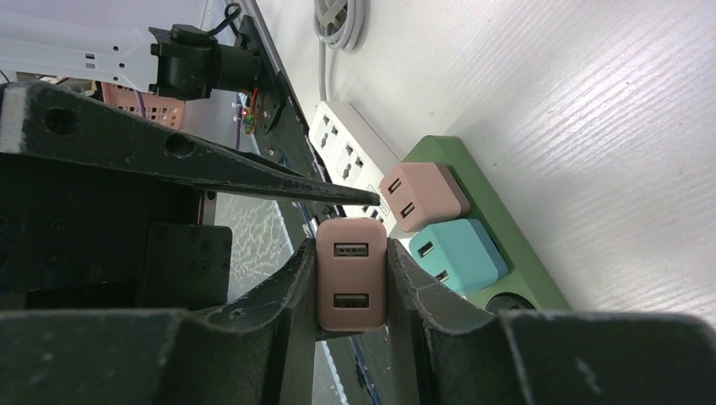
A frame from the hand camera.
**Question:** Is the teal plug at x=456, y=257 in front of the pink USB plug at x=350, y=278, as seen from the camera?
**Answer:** no

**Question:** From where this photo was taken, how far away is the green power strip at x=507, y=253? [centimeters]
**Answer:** around 21.8 centimeters

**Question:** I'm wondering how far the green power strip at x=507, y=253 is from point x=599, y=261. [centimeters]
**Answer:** around 5.0 centimeters

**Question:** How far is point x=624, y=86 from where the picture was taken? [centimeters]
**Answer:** around 19.2 centimeters

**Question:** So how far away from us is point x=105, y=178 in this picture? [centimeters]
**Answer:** around 12.6 centimeters

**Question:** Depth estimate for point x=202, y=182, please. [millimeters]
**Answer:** around 128 millimeters

